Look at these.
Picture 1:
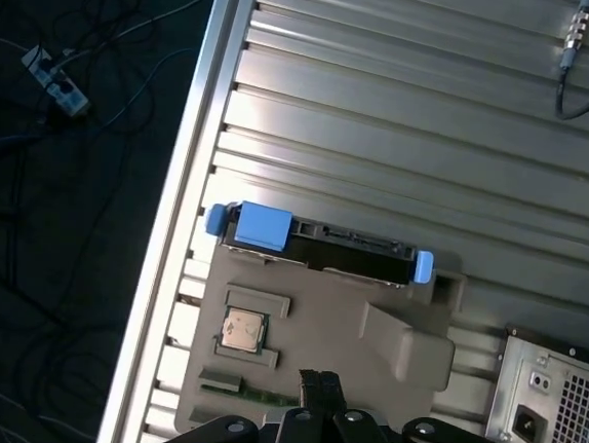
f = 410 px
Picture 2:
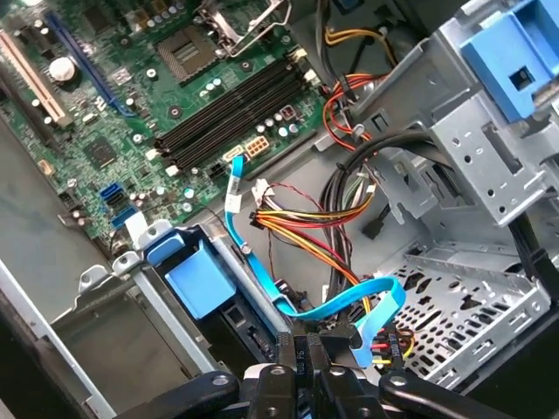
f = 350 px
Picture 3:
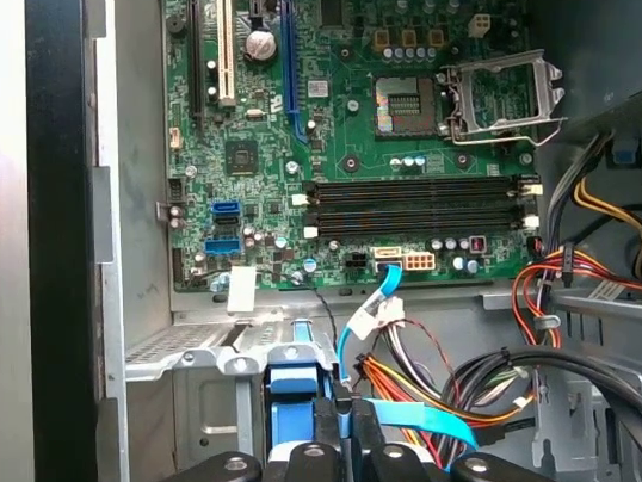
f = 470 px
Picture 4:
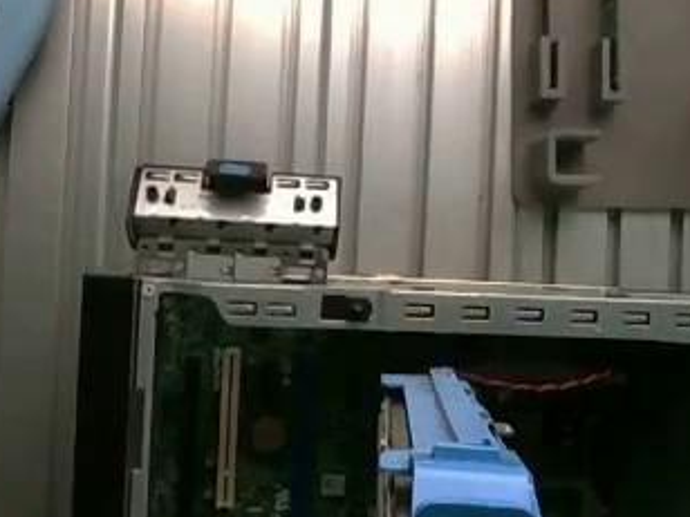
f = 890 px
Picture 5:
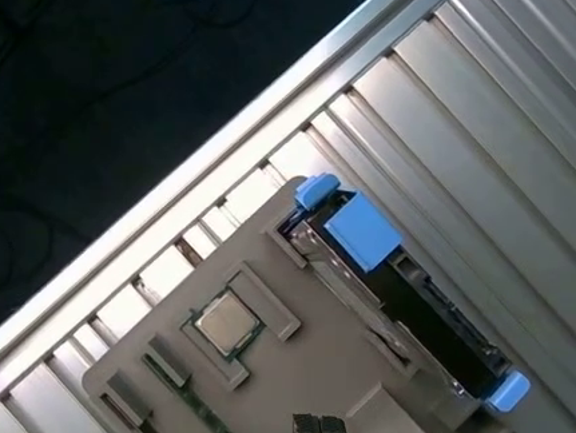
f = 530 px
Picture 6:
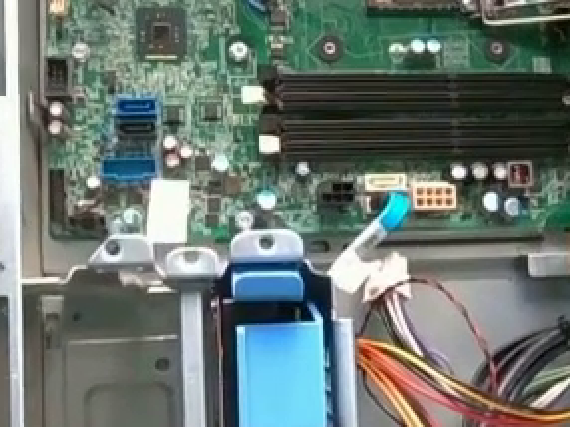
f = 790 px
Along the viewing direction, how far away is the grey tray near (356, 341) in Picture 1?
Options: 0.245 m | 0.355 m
0.355 m
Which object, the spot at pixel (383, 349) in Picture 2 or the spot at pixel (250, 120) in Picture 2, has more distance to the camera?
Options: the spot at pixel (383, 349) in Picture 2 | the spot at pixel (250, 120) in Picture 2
the spot at pixel (250, 120) in Picture 2
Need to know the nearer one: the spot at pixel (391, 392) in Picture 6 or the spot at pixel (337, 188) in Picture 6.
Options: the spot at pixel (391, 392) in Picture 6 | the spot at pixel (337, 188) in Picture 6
the spot at pixel (391, 392) in Picture 6
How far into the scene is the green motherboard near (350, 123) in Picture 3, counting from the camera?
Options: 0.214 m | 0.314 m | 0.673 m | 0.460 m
0.314 m
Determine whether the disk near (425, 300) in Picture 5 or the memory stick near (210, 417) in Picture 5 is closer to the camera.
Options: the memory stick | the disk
the disk
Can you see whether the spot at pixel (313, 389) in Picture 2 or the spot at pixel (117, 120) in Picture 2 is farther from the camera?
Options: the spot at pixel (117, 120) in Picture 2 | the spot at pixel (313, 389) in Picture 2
the spot at pixel (117, 120) in Picture 2
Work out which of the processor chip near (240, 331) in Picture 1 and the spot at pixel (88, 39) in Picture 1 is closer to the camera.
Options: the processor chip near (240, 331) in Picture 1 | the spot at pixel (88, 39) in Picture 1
the processor chip near (240, 331) in Picture 1
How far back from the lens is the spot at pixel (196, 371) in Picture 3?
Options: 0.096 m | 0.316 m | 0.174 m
0.316 m
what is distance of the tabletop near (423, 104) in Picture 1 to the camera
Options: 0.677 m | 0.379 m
0.379 m
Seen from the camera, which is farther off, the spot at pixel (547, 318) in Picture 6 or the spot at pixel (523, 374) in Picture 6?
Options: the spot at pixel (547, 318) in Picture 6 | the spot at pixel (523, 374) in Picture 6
the spot at pixel (547, 318) in Picture 6
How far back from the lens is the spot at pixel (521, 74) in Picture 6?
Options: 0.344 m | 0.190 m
0.344 m
